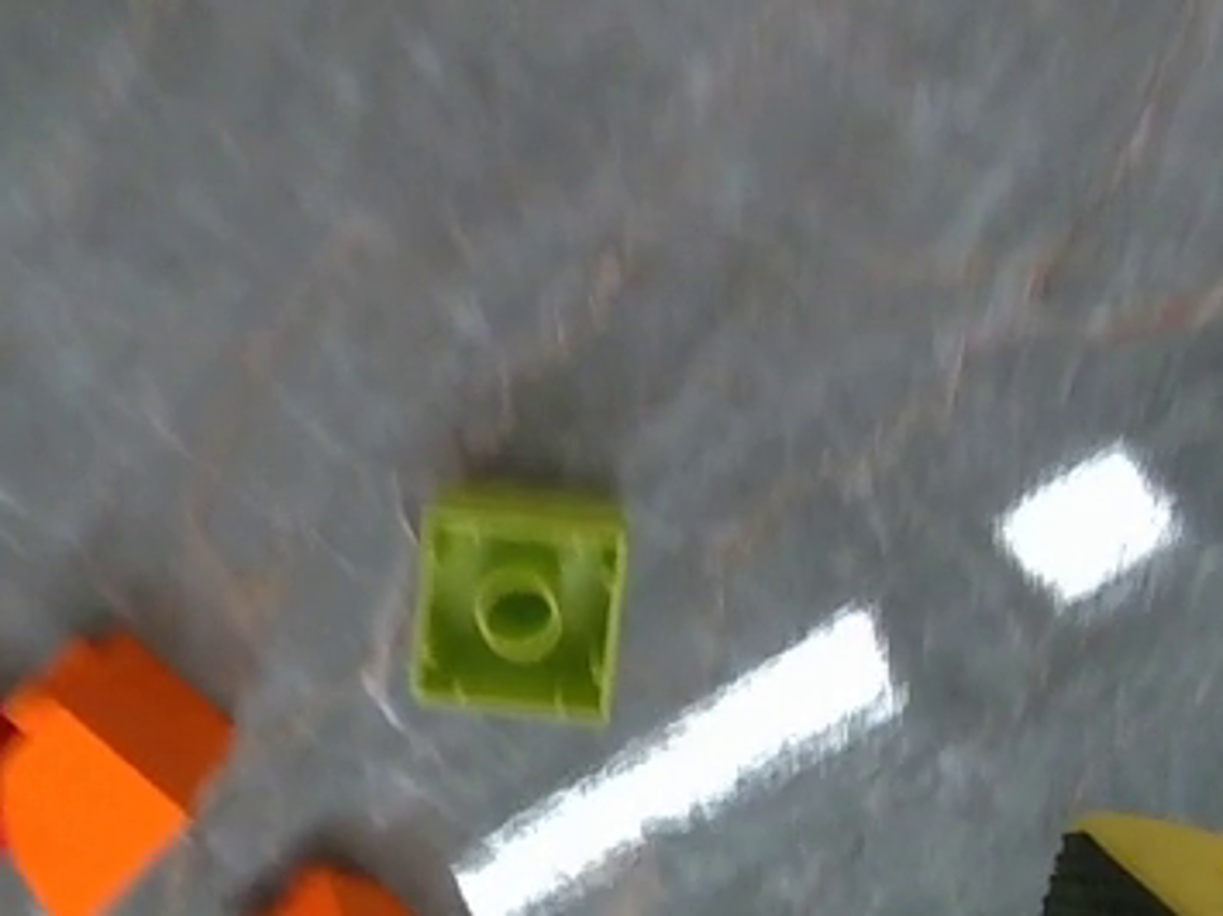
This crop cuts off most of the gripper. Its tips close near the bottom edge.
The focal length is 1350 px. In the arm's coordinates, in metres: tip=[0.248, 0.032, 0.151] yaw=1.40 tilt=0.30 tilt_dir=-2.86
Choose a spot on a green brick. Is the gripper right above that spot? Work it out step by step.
Green brick: at (521, 576)
Going straight down, the gripper lands at: (573, 424)
Error right in the picture ≈ -0.007 m
Error up in the picture ≈ -0.019 m
Picture right, in the arm's axes = (cos(yaw), sin(yaw)) = (cos(1.40), sin(1.40)) = (0.170, 0.985)
Picture up, in the arm's axes = (-sin(yaw), cos(yaw)) = (-0.985, 0.170)
Move = error right × picture right + error up × picture up = -0.007 × (0.170, 0.985) + (-0.019) × (-0.985, 0.170) = (0.018, -0.010) m
Goal = tip + move = (0.248, 0.032) + (0.018, -0.010) = (0.266, 0.022) m
Length of the move = √(0.018² + (-0.010)²) = 0.021 m
Lined up (within 0.02 m)? 0.021 ≥ 0.02, so no
